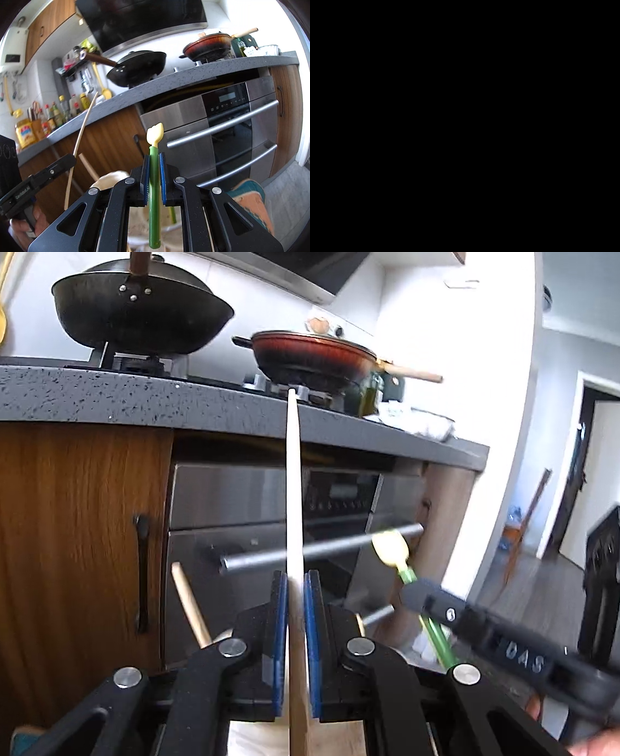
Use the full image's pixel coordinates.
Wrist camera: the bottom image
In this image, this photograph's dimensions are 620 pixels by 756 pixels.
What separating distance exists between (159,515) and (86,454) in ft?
0.343

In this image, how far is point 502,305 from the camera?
0.904m

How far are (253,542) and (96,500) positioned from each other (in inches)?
8.53

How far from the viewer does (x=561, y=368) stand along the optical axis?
2.589m

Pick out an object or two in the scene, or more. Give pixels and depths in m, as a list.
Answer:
- green-handled utensil [391, 549]: 0.224 m
- pale wooden chopstick [296, 525]: 0.141 m
- grey countertop [24, 394]: 0.178 m

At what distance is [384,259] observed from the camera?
3.763 feet

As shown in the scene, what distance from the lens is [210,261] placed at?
0.742 meters

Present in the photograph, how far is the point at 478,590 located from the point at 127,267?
147.8 cm

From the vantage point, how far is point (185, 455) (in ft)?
1.150

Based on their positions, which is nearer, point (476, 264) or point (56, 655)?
point (56, 655)

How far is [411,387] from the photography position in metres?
1.207

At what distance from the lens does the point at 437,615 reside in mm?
180

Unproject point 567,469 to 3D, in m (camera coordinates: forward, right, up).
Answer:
(2.754, 2.712, 0.350)

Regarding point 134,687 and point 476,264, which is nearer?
point 134,687

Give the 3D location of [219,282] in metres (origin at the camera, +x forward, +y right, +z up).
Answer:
(0.791, -0.252, 0.636)

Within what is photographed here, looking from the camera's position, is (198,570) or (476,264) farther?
(476,264)

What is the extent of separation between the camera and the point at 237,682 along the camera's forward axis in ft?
0.231

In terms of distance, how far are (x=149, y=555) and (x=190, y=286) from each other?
0.384 metres
